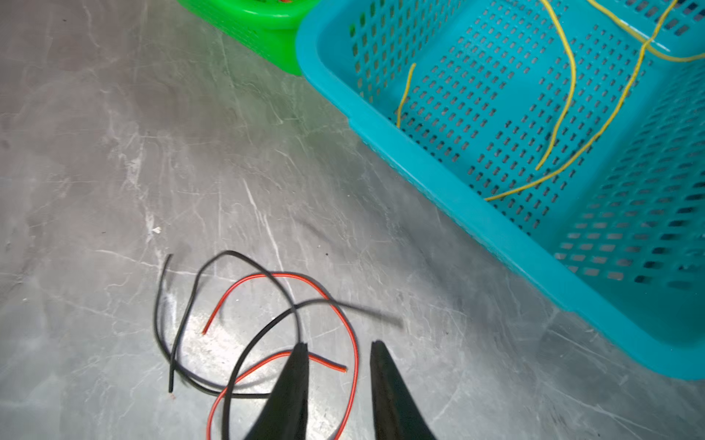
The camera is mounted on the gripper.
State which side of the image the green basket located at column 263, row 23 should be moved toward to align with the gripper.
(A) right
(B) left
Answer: (A)
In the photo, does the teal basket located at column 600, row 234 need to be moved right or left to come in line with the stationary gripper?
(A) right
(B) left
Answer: (B)
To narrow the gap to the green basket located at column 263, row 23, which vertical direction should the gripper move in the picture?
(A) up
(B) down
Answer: (A)
